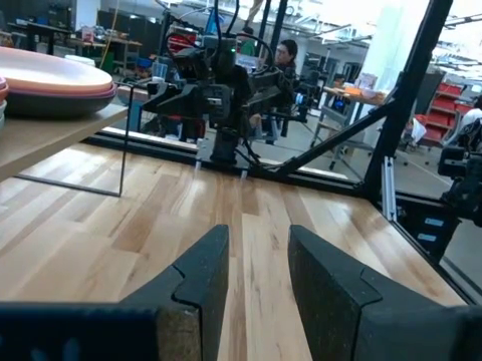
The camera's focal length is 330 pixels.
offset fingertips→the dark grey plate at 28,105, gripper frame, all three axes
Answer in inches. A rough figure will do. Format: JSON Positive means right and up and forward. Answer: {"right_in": -8, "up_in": 1, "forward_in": 9}
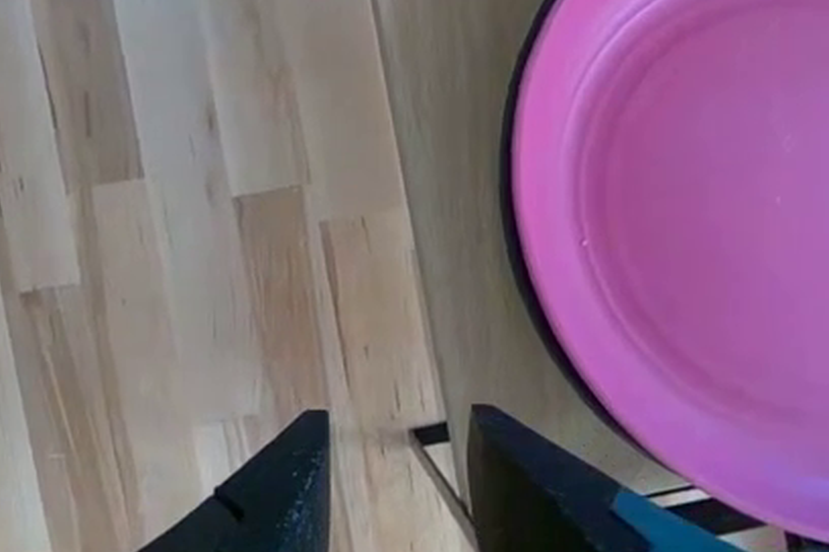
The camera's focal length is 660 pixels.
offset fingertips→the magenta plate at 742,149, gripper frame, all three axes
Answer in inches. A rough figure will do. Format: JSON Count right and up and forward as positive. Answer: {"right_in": 5, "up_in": 1, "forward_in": 4}
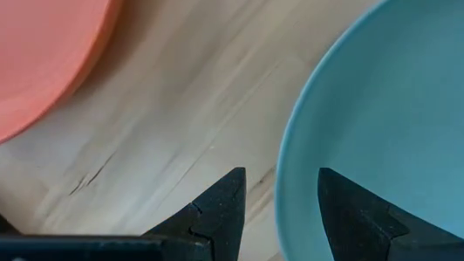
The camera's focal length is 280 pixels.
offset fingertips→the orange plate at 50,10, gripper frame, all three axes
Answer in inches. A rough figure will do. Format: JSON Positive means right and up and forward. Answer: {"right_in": -4, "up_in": 3, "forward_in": 2}
